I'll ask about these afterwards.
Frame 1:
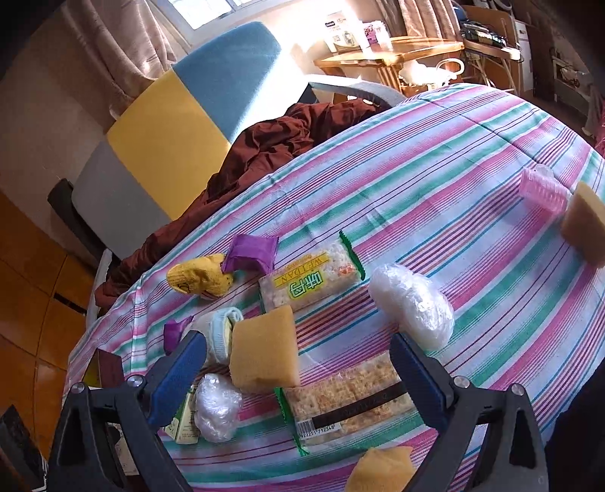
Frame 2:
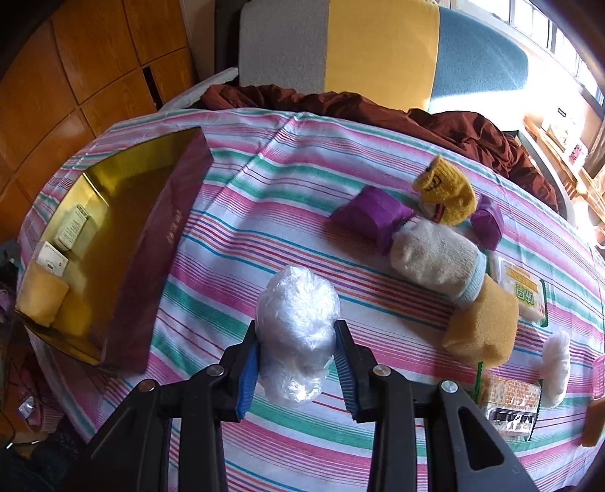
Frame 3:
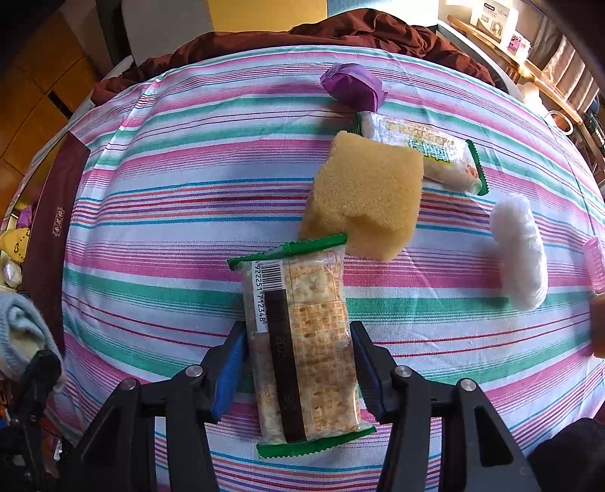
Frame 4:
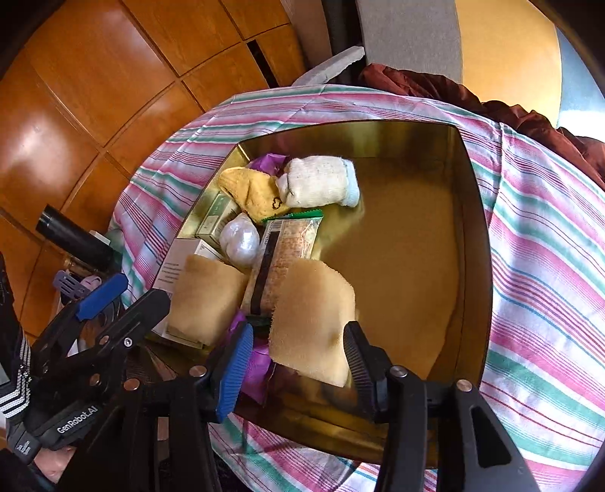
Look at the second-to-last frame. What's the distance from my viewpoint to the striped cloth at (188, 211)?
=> 14.8 centimeters
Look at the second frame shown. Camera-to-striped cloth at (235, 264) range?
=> 19.4 centimeters
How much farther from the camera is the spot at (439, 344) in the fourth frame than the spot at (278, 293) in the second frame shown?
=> 3.1 centimeters
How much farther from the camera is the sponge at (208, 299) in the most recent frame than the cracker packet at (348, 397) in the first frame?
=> 2.6 centimeters
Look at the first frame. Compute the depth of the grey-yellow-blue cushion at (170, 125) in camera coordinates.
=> 64.6 centimeters
